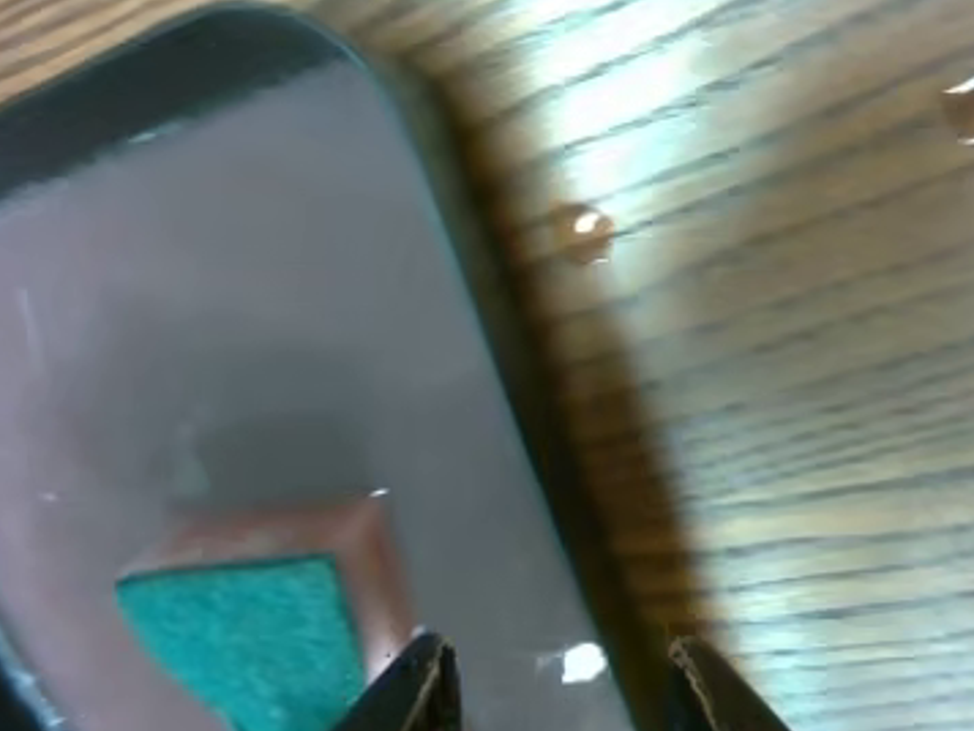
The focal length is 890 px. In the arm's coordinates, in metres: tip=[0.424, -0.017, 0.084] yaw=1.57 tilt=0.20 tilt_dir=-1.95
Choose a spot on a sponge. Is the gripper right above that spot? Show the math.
Sponge: pixel (252, 650)
Where the gripper would land: (640, 381)
Gap right in the image ≈ -0.075 m
Gap up in the image ≈ -0.054 m
Image right, in the arm's axes = (cos(yaw), sin(yaw)) = (cos(1.57), sin(1.57)) = (0.001, 1.000)
Image up, in the arm's axes = (-sin(yaw), cos(yaw)) = (-1.000, 0.001)
Move = gap right × image right + gap up × image up = -0.075 × (0.001, 1.000) + (-0.054) × (-1.000, 0.001) = (0.054, -0.075) m
Target = tip + move = (0.424, -0.017) + (0.054, -0.075) = (0.478, -0.092) m
Length of the move = √(0.054² + (-0.075)²) = 0.092 m
Lined up (within 0.02 m)? 0.092 ≥ 0.02, so no
